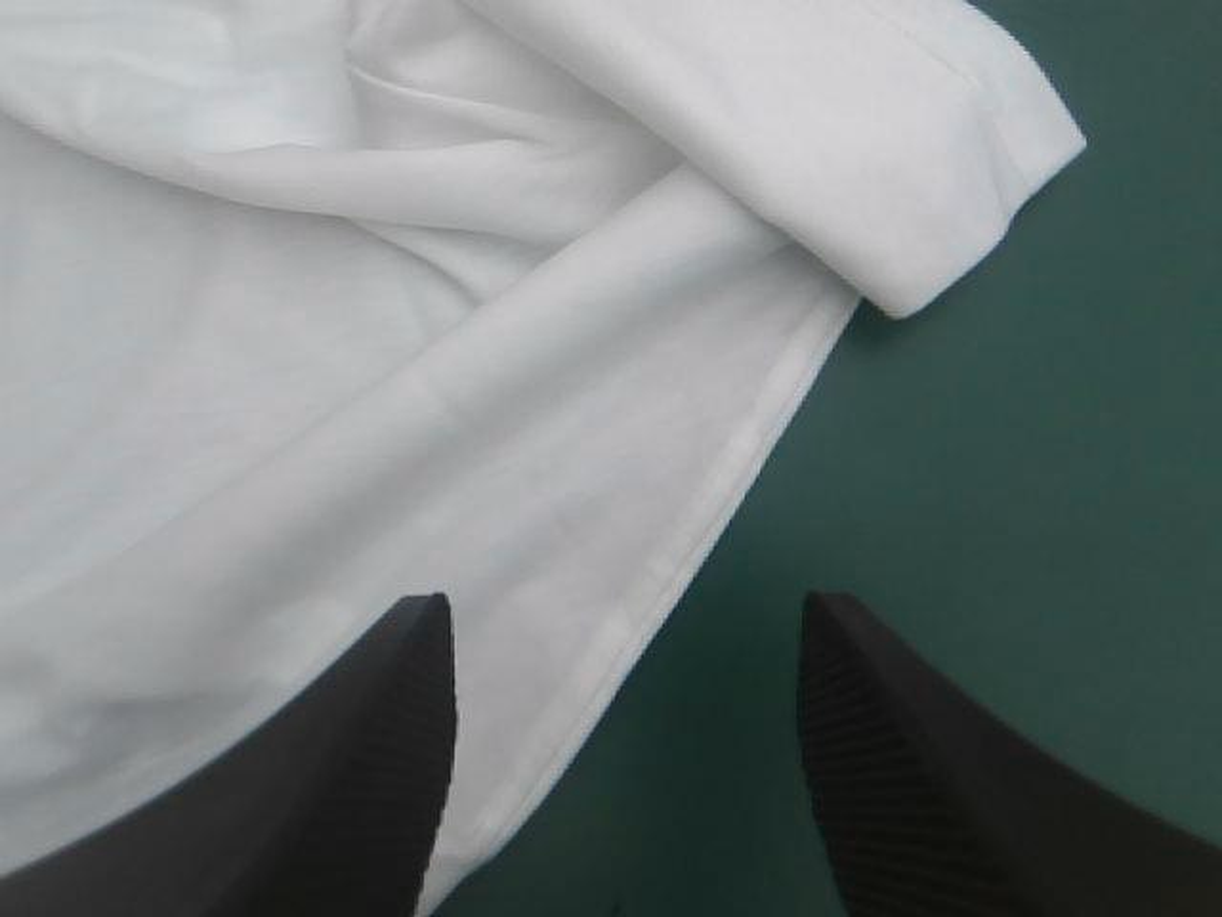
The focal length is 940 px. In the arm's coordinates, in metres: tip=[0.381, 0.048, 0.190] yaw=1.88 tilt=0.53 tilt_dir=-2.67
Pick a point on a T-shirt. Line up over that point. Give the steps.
T-shirt: pixel (382, 383)
Spot straight below the gripper: (653, 617)
Gap right in the image: about -0.069 m
Gap up in the image: about 0.057 m
Image right, in the arm's axes = (cos(yaw), sin(yaw)) = (cos(1.88), sin(1.88)) = (-0.304, 0.953)
Image up, in the arm's axes = (-sin(yaw), cos(yaw)) = (-0.953, -0.304)
Move = gap right * image right + gap up * image up = -0.069 * (-0.304, 0.953) + 0.057 * (-0.953, -0.304) = (-0.033, -0.083) m
Goal = tip + move = (0.381, 0.048) + (-0.033, -0.083) = (0.348, -0.035) m
Distance to move = sqrt((-0.033)^2 + (-0.083)^2) = 0.089 m
Lined up before the move (within 0.02 m)? 0.089 >= 0.02, so no
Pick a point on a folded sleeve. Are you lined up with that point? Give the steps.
Folded sleeve: pixel (915, 174)
Spot straight below the gripper: (653, 617)
Gap right in the image: about 0.059 m
Gap up in the image: about 0.101 m
Image right, in the arm's axes = (cos(yaw), sin(yaw)) = (cos(1.88), sin(1.88)) = (-0.304, 0.953)
Image up, in the arm's axes = (-sin(yaw), cos(yaw)) = (-0.953, -0.304)
Move = gap right * image right + gap up * image up = 0.059 * (-0.304, 0.953) + 0.101 * (-0.953, -0.304) = (-0.114, 0.026) m
Goal = tip + move = (0.381, 0.048) + (-0.114, 0.026) = (0.267, 0.074) m
Distance to move = sqrt((-0.114)^2 + 0.026^2) = 0.117 m
Lined up (within 0.02 m)? 0.117 >= 0.02, so no
